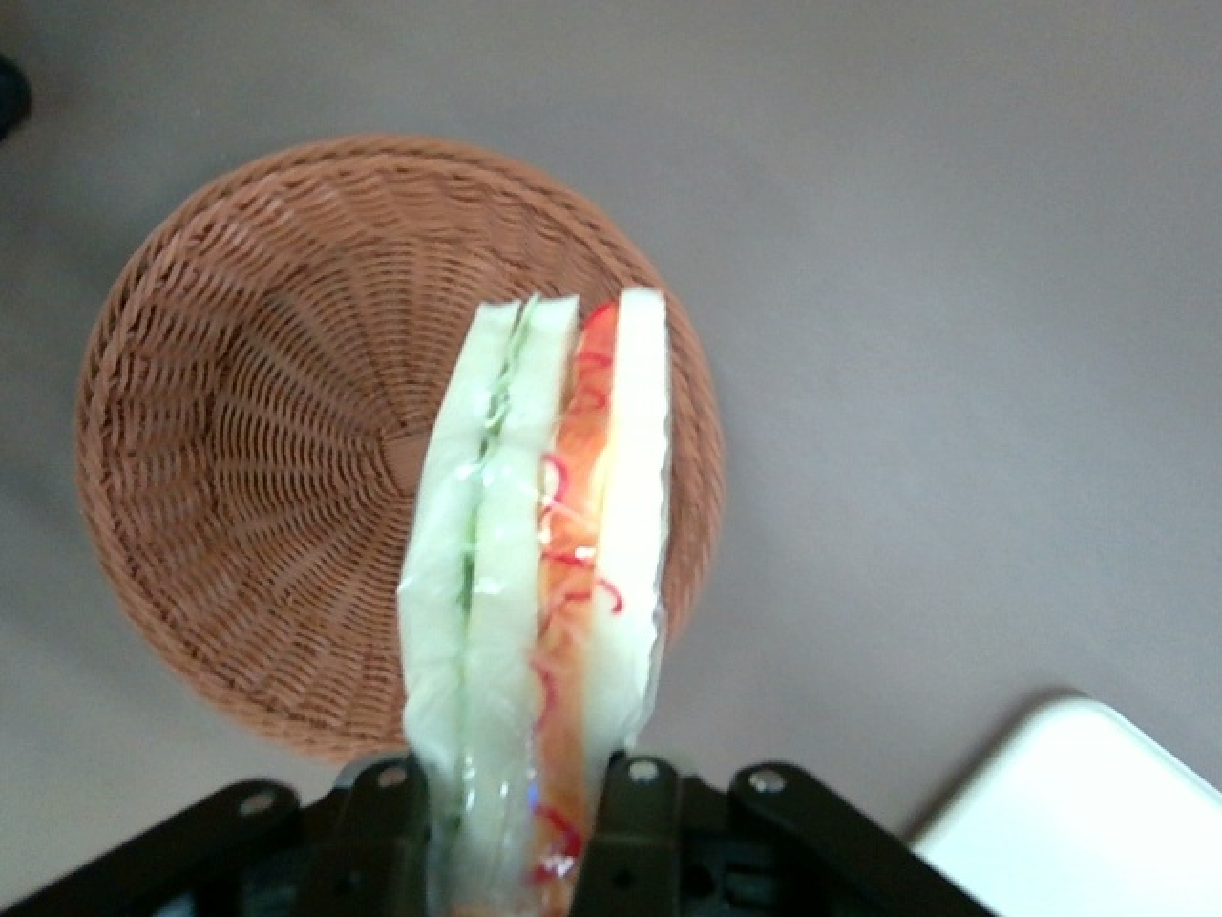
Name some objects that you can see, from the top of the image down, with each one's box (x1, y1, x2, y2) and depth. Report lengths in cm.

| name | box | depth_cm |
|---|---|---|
| brown wicker basket | [76, 136, 724, 760] | 37.0 |
| white rectangular object | [913, 697, 1222, 917] | 41.5 |

